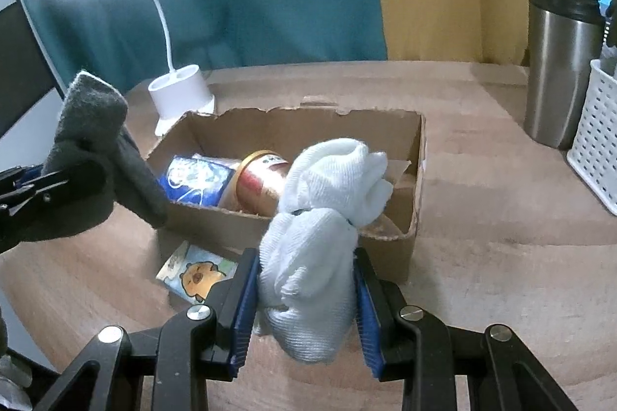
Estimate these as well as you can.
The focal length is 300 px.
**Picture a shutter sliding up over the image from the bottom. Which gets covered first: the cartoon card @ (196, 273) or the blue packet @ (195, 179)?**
The cartoon card.

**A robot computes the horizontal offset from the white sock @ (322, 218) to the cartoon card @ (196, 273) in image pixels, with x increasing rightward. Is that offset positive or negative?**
Negative.

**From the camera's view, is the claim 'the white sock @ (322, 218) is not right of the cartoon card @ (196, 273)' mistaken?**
Yes.

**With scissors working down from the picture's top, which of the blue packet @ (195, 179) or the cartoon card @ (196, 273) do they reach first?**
The blue packet.

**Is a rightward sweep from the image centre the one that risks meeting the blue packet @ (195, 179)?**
No.

